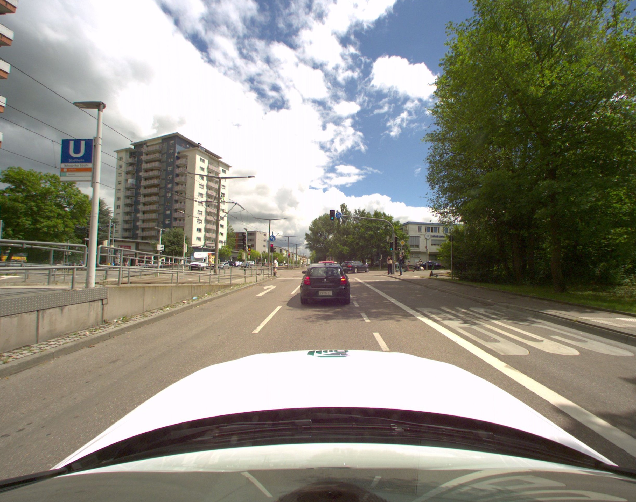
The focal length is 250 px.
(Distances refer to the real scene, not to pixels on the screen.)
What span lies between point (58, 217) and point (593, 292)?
44.6 metres

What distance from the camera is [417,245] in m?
56.5

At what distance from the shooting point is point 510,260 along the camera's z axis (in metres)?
15.3

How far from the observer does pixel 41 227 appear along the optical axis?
25854 mm

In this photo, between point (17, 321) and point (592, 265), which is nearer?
point (17, 321)

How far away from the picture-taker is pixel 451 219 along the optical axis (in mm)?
17869

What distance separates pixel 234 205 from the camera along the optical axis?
24735 mm

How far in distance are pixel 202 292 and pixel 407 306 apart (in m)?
7.69

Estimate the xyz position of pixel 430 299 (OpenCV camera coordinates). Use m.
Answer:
(4.29, 1.81, 9.41)

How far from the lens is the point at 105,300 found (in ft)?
18.6

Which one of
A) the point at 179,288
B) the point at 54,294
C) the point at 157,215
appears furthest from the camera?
the point at 157,215

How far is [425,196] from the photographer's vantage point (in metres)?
18.4

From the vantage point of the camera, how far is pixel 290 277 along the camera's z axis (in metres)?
22.9

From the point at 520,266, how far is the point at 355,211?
54.6 meters

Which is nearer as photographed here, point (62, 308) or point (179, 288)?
point (62, 308)

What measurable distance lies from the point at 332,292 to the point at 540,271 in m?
13.8

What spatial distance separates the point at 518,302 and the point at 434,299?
2.50 meters

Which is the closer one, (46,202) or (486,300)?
(486,300)

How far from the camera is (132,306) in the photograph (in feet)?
21.1

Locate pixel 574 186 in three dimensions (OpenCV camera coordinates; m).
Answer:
(8.37, -2.08, 7.99)

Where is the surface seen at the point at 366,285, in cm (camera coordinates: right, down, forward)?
(286, 199, 1448)

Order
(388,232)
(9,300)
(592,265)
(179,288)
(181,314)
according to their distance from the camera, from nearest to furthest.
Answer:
1. (9,300)
2. (181,314)
3. (179,288)
4. (592,265)
5. (388,232)

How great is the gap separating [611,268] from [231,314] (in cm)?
1655
